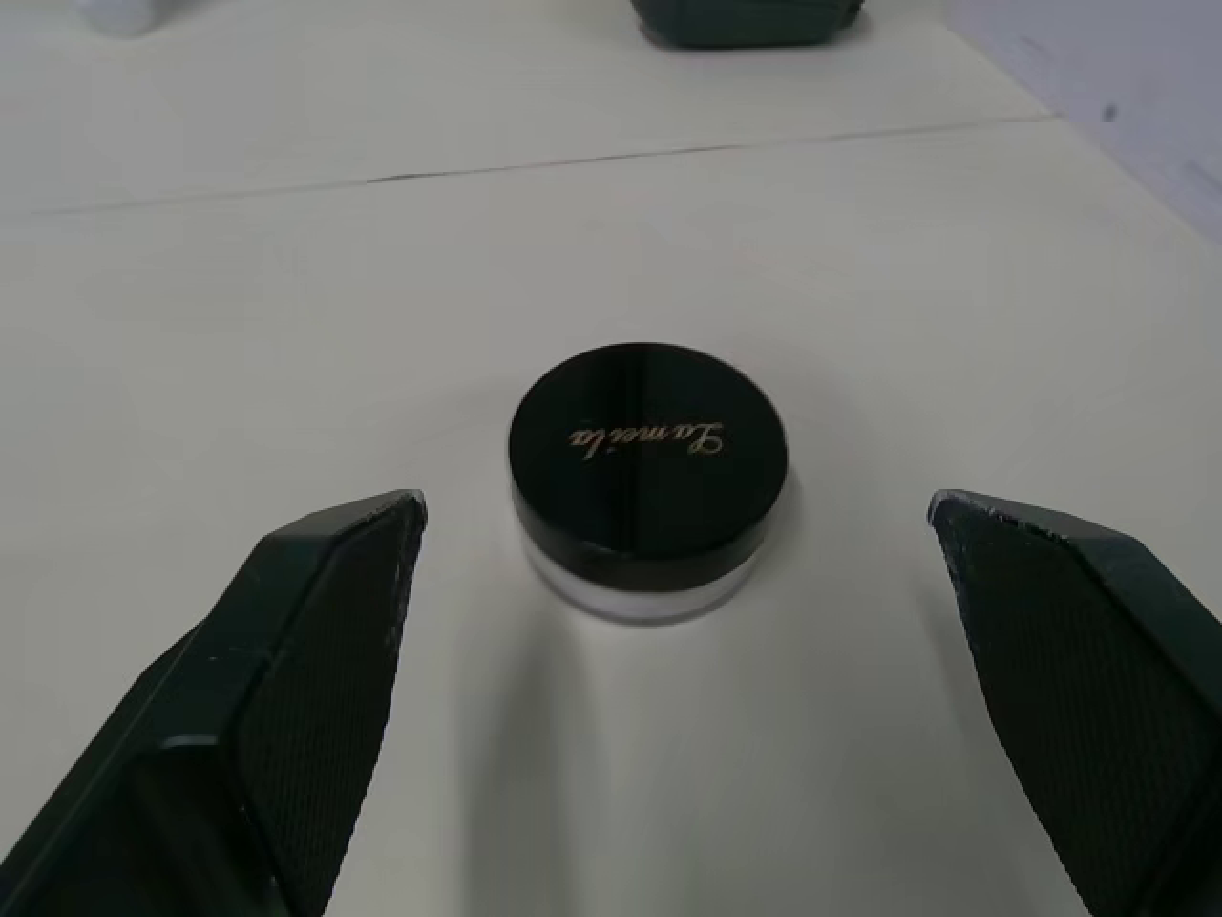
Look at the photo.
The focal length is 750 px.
<question>open gripper how much for the round black compact?
A) 1.0 inches
B) 2.1 inches</question>
<answer>B)</answer>
<question>What's the depth to the round black compact?
A) 5.9 inches
B) 35.6 inches
C) 10.8 inches
D) 19.6 inches</question>
<answer>A)</answer>
